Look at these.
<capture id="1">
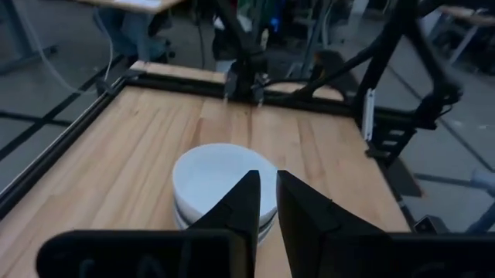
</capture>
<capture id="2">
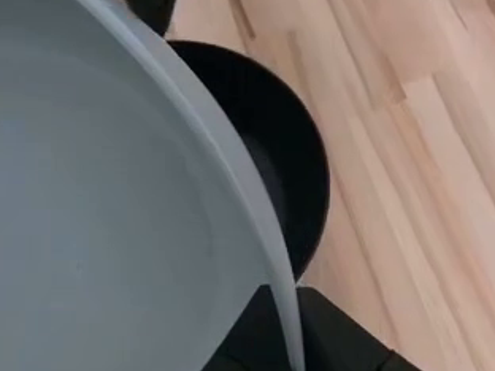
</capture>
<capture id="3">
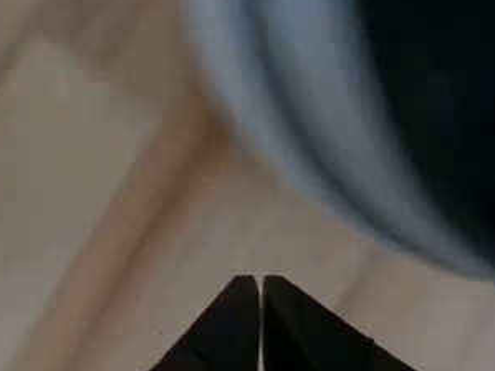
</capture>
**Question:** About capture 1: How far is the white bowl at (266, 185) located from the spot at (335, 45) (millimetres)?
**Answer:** 3590 mm

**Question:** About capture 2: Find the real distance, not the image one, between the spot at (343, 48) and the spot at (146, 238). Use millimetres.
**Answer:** 301 mm

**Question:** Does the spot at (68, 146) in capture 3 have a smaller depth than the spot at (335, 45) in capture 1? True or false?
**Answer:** true

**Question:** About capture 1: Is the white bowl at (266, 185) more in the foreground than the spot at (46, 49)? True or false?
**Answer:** true

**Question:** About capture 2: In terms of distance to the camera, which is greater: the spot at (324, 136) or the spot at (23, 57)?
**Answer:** the spot at (324, 136)

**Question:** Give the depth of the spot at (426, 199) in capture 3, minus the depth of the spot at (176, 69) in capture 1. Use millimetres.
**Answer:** -792 mm

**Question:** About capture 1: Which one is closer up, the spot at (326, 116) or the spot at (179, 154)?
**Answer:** the spot at (179, 154)

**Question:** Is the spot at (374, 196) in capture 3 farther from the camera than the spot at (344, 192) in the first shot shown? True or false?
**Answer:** false

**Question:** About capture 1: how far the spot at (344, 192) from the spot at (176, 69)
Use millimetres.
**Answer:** 679 mm

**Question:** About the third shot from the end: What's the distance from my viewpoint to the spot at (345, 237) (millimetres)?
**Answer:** 52 mm

